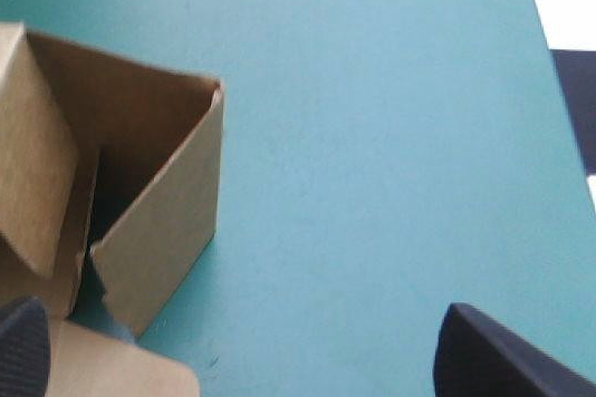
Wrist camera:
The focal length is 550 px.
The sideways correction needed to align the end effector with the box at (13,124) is 0.12 m to the left.
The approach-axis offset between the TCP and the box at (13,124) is 0.19 m.
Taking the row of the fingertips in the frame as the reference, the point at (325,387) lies below it.
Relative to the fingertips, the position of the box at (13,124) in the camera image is higher.
